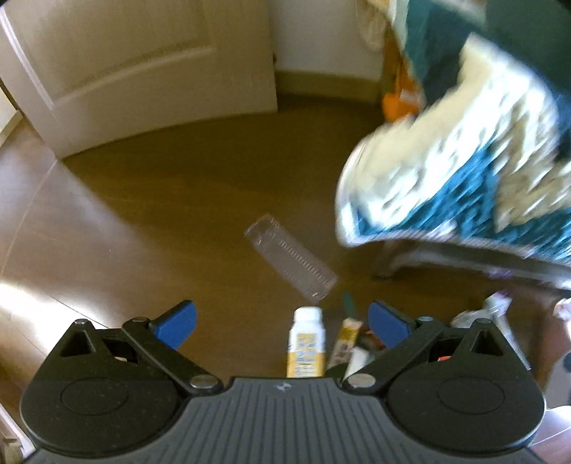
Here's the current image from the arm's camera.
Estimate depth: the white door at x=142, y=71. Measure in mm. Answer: 486 mm.
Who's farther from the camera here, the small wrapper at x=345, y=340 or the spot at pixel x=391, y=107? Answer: The spot at pixel x=391, y=107.
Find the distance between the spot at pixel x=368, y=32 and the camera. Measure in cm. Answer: 47.6 cm.
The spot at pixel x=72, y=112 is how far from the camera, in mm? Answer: 525 mm.
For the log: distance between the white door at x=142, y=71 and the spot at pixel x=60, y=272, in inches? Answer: 20.7 in.
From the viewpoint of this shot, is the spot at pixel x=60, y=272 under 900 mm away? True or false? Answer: True.
